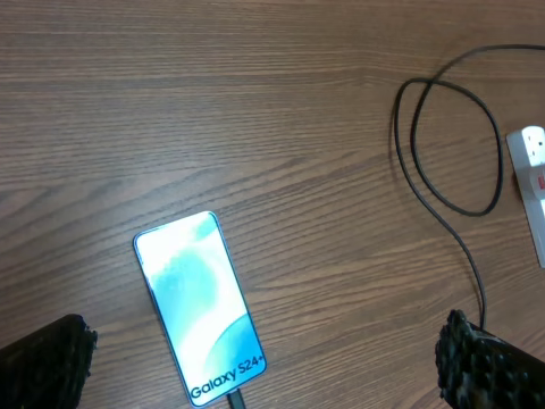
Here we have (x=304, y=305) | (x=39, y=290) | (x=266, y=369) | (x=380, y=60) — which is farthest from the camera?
(x=380, y=60)

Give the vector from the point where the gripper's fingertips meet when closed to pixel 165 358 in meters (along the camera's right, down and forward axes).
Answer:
(-0.090, 0.098, 0.218)

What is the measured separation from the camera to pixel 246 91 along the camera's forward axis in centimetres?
38.3

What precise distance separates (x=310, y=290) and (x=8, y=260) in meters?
0.27

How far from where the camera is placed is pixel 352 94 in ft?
1.44

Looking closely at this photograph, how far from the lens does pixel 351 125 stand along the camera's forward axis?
0.43m

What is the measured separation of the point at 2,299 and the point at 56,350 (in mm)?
249

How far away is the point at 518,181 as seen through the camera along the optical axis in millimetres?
541

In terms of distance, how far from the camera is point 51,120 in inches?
11.96

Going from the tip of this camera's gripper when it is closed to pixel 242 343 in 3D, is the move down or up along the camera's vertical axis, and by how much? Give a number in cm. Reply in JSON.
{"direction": "down", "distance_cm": 9.2}

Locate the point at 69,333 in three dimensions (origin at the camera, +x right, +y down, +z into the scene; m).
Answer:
(-0.048, 0.030, 0.086)

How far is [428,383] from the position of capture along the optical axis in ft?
1.39

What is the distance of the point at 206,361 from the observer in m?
0.32

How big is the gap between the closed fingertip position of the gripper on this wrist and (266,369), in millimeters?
281

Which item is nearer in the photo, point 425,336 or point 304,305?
point 304,305

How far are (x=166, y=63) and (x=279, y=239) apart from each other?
0.667 ft

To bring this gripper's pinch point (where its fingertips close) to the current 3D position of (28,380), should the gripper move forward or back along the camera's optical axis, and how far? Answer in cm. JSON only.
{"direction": "back", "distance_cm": 2.3}

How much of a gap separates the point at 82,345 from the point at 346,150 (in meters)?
0.37

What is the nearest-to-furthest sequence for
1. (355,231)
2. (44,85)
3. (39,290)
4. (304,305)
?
1. (39,290)
2. (44,85)
3. (304,305)
4. (355,231)

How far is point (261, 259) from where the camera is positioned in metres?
0.36

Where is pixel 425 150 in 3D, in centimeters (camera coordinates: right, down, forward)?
(19.7, -7.0, 47.6)

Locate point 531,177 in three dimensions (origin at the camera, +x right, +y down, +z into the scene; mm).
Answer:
(365, -38, 517)

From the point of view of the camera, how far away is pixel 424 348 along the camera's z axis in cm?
42.8

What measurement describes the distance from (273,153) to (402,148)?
0.18 metres

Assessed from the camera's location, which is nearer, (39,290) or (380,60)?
(39,290)

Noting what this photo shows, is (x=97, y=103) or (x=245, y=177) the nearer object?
(x=97, y=103)

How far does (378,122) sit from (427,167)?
0.09 meters
